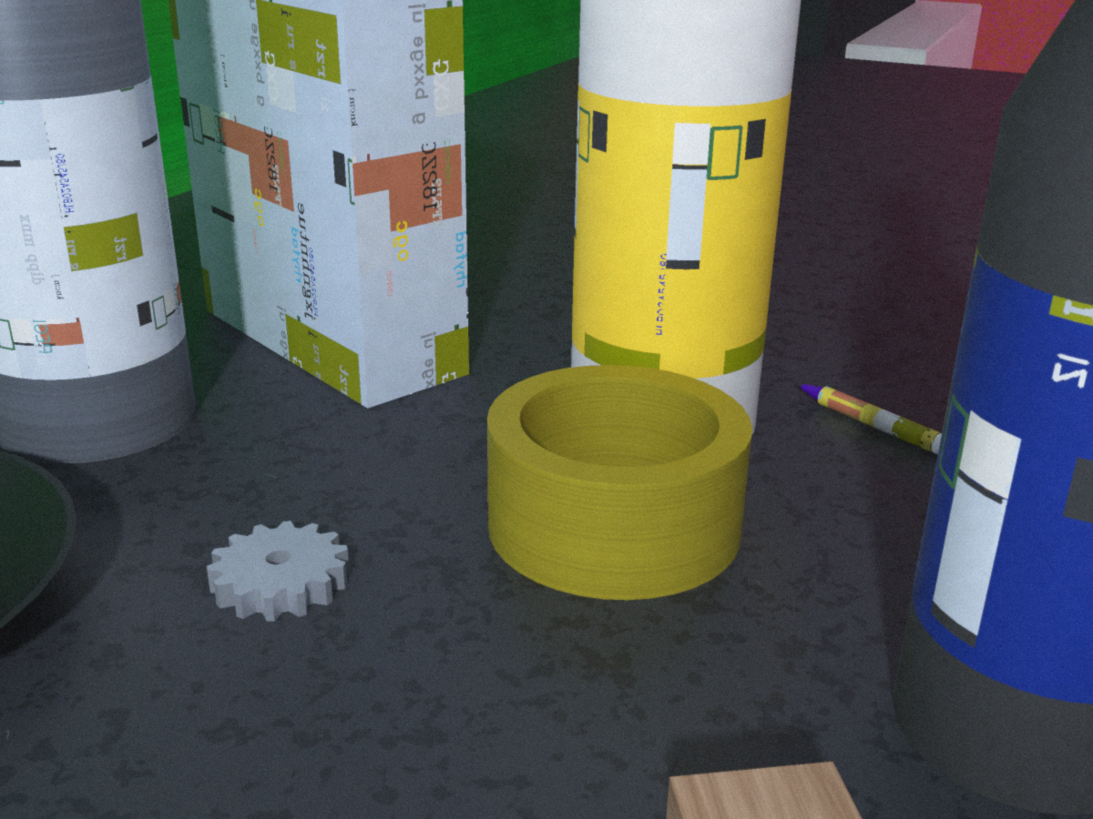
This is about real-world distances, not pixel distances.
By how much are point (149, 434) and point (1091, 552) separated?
1.260ft

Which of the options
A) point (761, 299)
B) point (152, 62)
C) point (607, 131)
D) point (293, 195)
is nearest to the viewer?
point (607, 131)

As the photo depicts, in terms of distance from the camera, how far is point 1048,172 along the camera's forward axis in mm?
263

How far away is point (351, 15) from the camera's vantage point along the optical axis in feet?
1.541

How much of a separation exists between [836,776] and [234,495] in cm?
28.3

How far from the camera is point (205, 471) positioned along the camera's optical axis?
491mm

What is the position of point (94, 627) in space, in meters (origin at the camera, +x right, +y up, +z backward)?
(-0.156, -0.075, -0.393)

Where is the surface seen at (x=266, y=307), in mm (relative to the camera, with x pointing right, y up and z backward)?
(-147, 54, -598)

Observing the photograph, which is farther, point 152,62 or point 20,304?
point 152,62

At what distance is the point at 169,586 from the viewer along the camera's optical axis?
41.5cm

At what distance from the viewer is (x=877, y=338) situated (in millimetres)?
635

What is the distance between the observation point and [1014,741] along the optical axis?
1.037 ft

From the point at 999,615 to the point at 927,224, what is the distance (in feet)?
1.912

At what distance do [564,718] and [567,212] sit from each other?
0.549 metres

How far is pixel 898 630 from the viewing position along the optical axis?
1.304 feet

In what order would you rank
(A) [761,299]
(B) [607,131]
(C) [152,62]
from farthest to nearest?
(C) [152,62], (A) [761,299], (B) [607,131]

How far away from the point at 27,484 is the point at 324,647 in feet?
0.473

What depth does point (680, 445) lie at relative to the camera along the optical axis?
0.469 m

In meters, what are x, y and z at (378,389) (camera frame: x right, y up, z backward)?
(-0.081, 0.010, -0.547)

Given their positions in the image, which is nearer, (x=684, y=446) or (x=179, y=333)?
(x=684, y=446)

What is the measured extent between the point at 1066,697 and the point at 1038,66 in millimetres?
163

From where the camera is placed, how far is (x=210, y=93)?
22.68 inches
